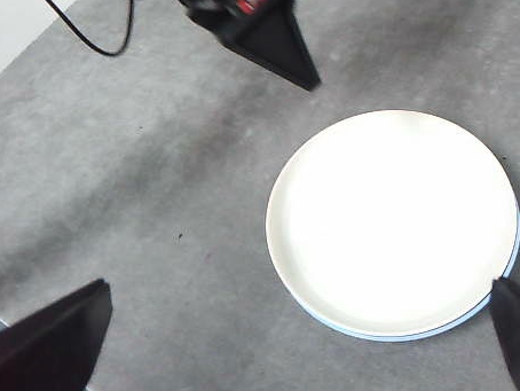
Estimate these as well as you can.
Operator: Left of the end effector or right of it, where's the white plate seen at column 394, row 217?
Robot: right
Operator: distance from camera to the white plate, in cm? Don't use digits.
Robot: forty-five centimetres
